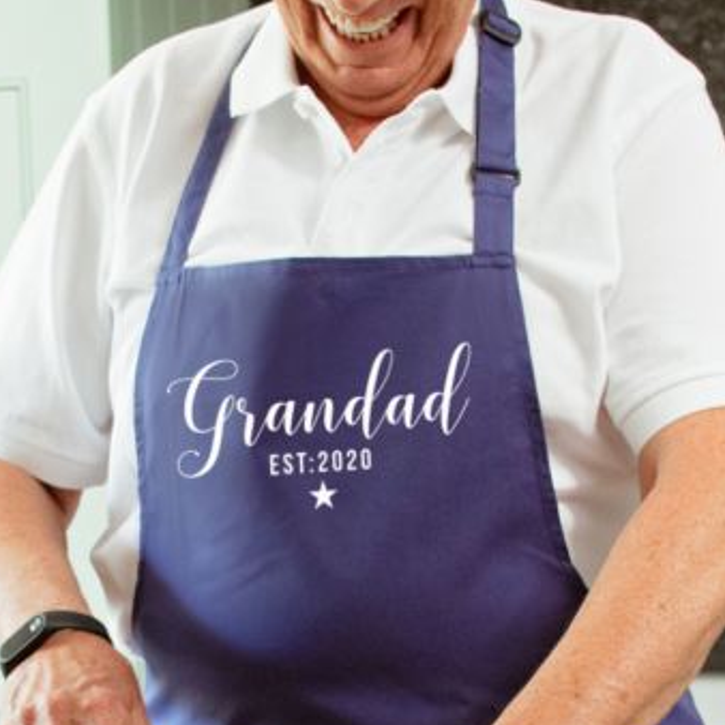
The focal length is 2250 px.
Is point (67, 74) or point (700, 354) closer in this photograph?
point (700, 354)

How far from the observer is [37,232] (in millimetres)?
1466

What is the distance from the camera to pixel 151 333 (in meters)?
1.40

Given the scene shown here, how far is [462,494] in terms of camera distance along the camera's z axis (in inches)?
52.3

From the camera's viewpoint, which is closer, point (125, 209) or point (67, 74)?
point (125, 209)

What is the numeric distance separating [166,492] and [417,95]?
291 mm

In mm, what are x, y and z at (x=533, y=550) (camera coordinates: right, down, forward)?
(101, 112, 1340)

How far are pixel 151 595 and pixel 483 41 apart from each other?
1.32 ft

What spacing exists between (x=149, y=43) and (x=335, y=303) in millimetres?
950

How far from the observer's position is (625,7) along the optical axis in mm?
2454

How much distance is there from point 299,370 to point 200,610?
158 millimetres

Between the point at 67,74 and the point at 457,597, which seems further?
the point at 67,74

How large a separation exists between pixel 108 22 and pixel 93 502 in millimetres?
466

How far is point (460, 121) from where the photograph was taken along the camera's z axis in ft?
4.55

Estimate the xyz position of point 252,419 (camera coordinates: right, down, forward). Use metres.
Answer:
(-0.07, 0.03, 1.36)

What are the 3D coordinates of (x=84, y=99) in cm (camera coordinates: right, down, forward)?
(-27, -25, 217)

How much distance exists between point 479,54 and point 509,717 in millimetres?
461

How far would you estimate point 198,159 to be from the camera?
143cm

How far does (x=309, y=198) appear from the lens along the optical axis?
140 centimetres

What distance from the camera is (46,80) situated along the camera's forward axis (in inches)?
85.9

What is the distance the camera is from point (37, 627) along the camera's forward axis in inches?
50.6
